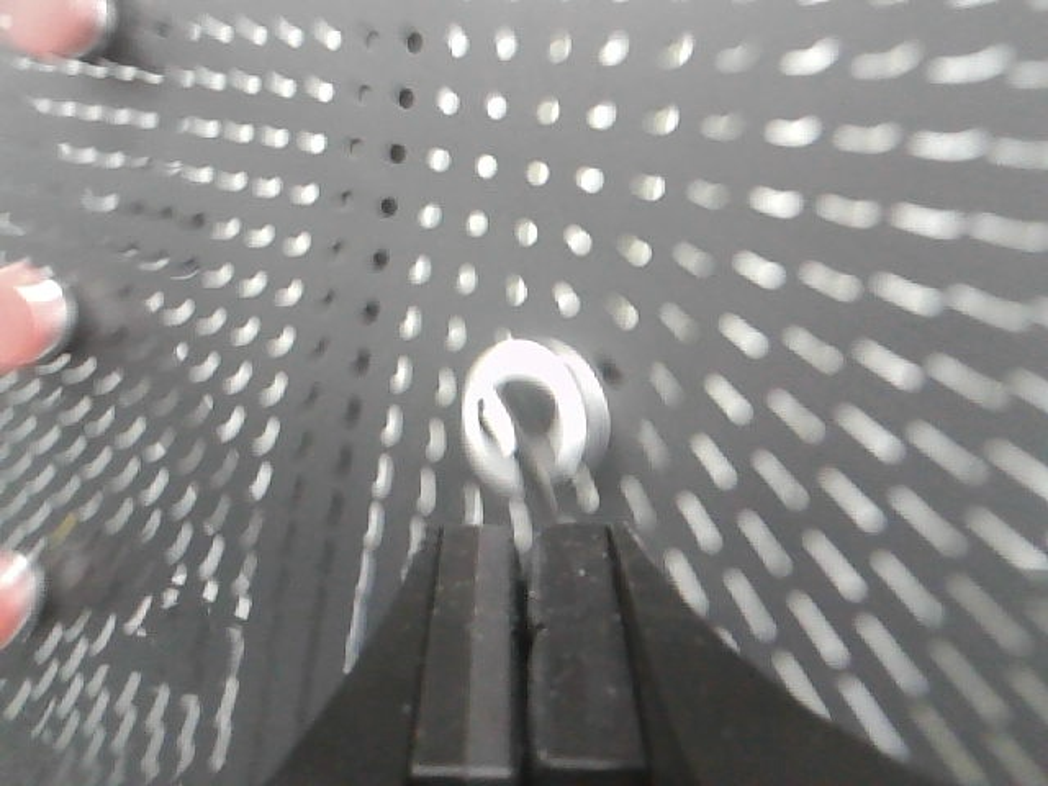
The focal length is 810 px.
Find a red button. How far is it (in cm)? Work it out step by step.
Pixel: (35, 303)
Endpoints: (36, 269), (36, 361)
Size in pixels = 361 - 269 = 92 px
Real size ≈ 3.9 cm
Distance from the camera = focal length × real size / size in pixels = 810 × 3.9 / 92 = 34.3 cm
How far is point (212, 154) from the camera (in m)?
0.29
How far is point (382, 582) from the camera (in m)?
0.28
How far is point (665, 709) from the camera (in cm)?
6.9
